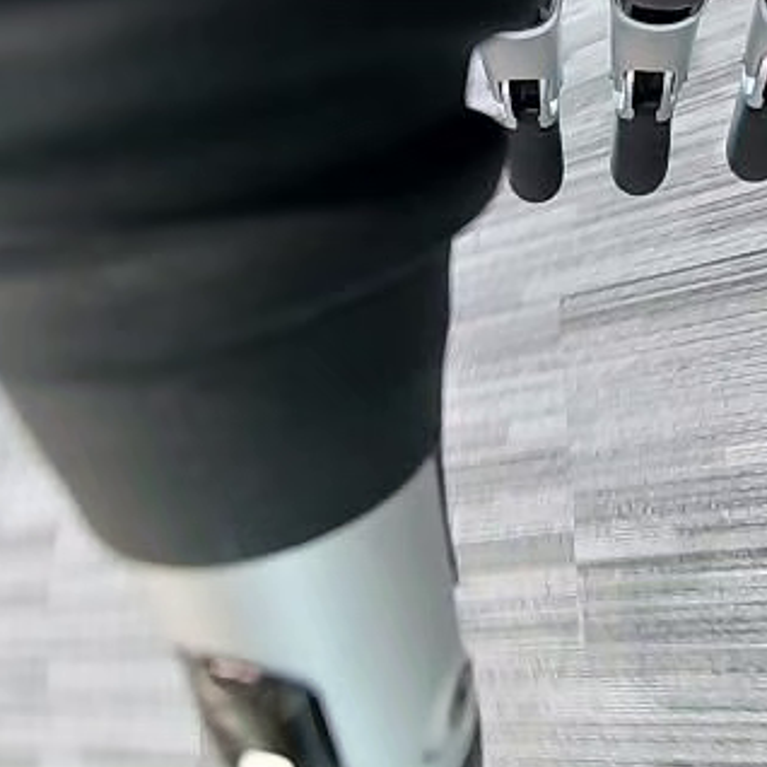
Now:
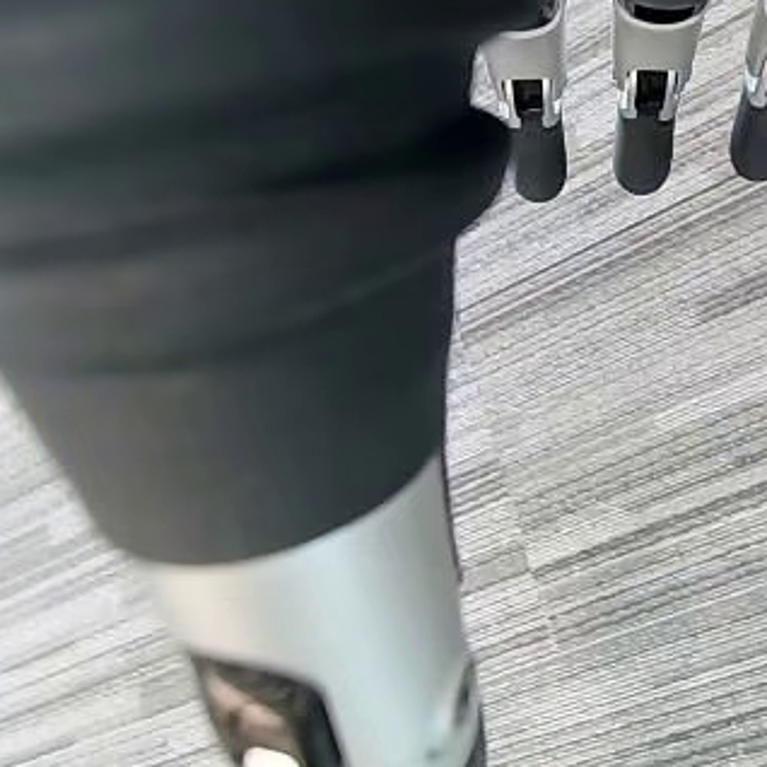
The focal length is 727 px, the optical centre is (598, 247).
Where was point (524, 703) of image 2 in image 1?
[544, 687]
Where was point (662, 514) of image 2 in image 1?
[711, 546]
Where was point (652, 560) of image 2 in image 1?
[692, 587]
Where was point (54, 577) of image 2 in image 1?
hidden
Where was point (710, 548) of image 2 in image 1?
[751, 593]
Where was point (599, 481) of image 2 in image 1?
[657, 495]
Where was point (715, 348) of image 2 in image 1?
out of view
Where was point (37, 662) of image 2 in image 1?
hidden
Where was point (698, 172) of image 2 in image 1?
out of view
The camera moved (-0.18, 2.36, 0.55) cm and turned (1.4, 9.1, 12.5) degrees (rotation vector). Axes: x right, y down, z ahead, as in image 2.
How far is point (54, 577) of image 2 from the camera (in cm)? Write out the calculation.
In image 1: hidden, so can't triangulate
Depth by eye ~ 80.8 cm
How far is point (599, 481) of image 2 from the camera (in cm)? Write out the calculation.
In image 1: (657, 495)
Lens distortion: small
Corrected for the turn = (657, 495) rotated by (-1.4, -9.1, -12.5) degrees = (597, 507)
Disparity in y = 507 - 481 = 26 px
Pixels from centre = 507 - 247 = 260 px
Depth = (focal length * move down - pixels from centre * move ahead) / disparity = (727 * 2.36 - 260 * 0.55) / 26 = (1715.72 - 143) / 26 = 1572.72 / 26 = 60.5 cm
